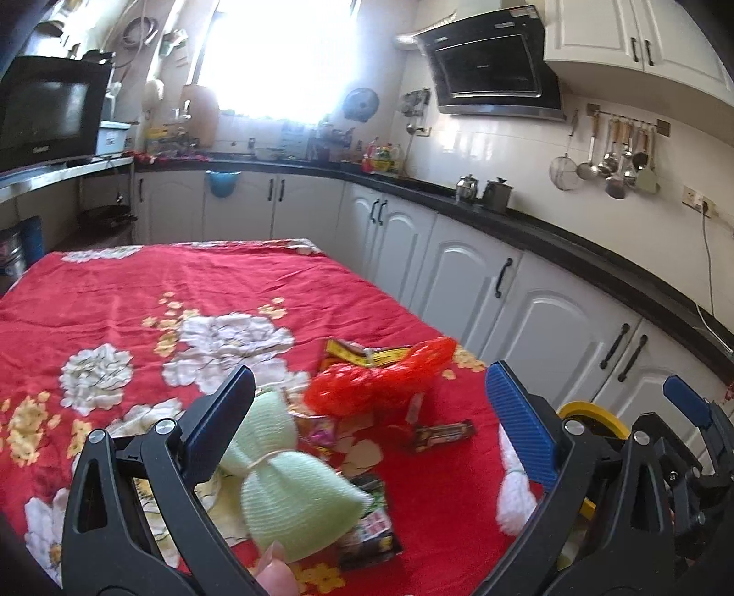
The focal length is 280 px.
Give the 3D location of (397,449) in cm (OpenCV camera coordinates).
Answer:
(2.9, 15.1, 23.7)

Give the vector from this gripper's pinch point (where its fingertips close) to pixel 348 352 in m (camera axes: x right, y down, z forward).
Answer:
(-0.019, 0.031, 0.166)

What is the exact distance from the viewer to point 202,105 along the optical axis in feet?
4.628

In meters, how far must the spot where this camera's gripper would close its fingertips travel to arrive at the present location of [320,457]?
0.129

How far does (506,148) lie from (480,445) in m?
1.515

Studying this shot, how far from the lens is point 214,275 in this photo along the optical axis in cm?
46.3

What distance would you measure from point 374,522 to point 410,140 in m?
2.246

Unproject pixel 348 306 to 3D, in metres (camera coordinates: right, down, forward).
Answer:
(-0.032, 0.026, 0.471)

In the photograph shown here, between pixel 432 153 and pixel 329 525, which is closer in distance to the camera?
pixel 329 525

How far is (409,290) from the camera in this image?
3.902 ft

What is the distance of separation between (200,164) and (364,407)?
4.991 ft

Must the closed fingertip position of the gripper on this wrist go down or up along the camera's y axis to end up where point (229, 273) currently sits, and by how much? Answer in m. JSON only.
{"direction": "up", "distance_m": 0.068}

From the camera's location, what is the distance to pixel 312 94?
1.749 metres

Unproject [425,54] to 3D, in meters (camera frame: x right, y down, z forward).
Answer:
(0.376, -1.520, 1.307)

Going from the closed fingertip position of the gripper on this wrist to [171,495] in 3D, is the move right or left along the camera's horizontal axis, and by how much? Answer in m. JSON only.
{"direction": "left", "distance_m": 0.045}

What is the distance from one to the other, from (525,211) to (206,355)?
1.436m

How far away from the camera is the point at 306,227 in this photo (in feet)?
5.493

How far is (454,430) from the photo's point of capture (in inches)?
10.01

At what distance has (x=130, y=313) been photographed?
29.9 centimetres

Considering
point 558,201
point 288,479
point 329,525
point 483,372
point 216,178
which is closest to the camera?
point 329,525

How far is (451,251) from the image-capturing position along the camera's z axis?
96.8cm

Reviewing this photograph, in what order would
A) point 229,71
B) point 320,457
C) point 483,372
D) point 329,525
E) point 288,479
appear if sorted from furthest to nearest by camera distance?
point 229,71 → point 483,372 → point 320,457 → point 288,479 → point 329,525

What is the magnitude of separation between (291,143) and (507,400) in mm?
2190

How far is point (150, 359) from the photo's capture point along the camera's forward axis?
0.246 meters

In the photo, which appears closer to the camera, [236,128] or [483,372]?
[483,372]

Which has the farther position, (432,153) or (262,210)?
(432,153)

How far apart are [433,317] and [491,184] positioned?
0.717 meters
